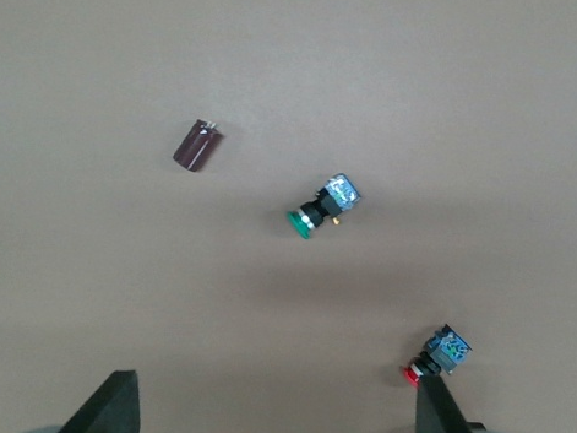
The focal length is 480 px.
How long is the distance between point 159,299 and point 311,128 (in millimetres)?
266

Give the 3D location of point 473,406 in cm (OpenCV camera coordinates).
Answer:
(22.5, 23.1, 56.5)

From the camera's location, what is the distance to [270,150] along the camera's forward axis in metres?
0.529

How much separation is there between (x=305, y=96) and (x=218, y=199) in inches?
5.91

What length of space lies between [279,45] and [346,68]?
75 mm

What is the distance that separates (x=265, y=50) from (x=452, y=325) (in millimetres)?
379

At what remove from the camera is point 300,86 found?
51.6 cm

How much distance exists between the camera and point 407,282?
545 mm

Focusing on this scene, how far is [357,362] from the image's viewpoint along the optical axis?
0.564 meters

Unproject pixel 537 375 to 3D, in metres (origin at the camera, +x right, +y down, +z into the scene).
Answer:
(0.300, 0.192, 0.555)

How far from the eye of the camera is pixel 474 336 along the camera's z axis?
0.551 meters

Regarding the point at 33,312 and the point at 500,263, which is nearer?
the point at 500,263

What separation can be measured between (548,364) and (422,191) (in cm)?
26.3

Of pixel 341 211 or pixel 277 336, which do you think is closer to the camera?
pixel 341 211

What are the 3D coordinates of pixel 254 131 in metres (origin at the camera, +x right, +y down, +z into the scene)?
(-0.037, -0.094, 0.526)

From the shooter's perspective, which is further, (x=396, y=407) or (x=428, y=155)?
(x=396, y=407)

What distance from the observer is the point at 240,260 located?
0.551m

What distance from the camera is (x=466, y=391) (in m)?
0.563

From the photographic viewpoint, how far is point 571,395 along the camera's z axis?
0.557 m

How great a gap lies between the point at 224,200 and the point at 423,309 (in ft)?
0.861

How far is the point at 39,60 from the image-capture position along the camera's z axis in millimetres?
527
